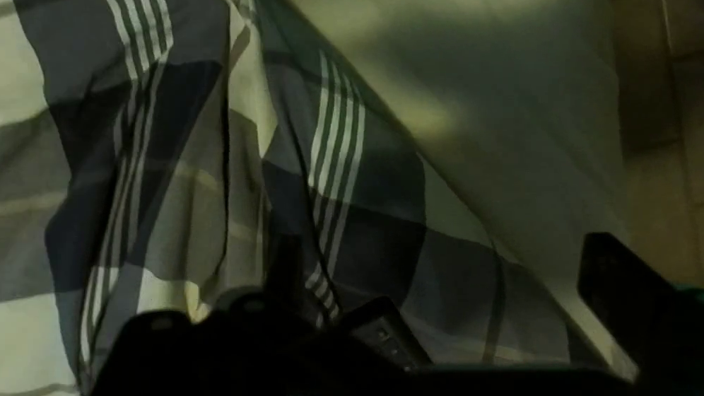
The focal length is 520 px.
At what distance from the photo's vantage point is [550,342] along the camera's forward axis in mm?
408

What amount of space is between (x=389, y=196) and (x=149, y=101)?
0.18 m

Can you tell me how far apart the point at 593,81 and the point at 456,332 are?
25.5 centimetres

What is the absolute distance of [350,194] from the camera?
1.207 ft

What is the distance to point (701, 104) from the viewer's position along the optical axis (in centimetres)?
105.6

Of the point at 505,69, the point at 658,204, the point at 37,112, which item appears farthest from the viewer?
the point at 658,204

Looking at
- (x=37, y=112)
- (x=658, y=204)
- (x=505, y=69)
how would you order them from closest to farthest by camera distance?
(x=37, y=112), (x=505, y=69), (x=658, y=204)

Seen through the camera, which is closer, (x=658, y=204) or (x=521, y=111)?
(x=521, y=111)

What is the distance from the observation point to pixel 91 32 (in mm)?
350

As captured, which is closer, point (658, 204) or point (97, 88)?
point (97, 88)

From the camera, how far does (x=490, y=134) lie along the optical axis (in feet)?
1.47

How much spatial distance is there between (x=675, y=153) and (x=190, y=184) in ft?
3.49

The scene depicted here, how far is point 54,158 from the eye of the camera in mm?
384

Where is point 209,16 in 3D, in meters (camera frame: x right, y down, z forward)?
(-0.096, -0.123, 0.347)

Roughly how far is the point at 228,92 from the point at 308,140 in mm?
66

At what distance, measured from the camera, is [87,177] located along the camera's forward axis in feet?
1.22

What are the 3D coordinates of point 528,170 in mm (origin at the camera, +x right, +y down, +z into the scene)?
(155, -24, 456)

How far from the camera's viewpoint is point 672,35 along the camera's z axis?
40.43 inches

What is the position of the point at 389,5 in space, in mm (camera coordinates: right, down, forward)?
(31, -161, 429)

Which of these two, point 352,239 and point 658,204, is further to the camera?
point 658,204

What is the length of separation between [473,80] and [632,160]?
0.80 m

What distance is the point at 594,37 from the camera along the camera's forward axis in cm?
46.4

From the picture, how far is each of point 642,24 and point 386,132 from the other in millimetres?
901
